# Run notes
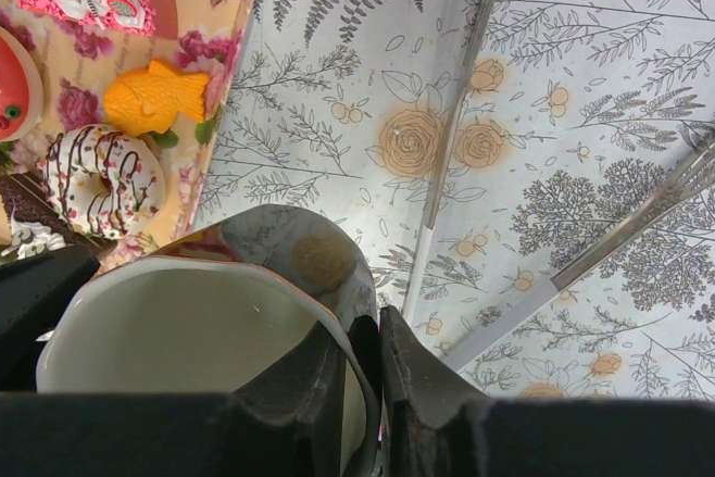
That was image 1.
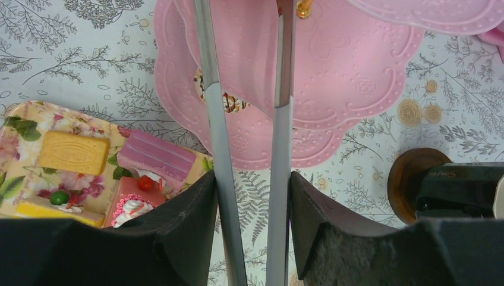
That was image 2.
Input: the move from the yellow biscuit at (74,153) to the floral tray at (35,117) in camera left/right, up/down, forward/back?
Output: Left by 0.039 m, then up by 0.035 m, then forward by 0.001 m
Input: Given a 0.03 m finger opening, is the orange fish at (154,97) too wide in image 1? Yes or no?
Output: Yes
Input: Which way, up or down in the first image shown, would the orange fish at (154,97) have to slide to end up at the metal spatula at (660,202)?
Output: Down
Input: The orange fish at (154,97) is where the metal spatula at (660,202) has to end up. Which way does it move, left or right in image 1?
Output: Left
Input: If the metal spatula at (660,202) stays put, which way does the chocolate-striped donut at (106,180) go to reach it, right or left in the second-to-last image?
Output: Right
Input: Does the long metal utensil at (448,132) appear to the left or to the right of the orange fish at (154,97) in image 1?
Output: Right
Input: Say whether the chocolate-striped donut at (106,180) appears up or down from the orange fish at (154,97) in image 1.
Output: Down
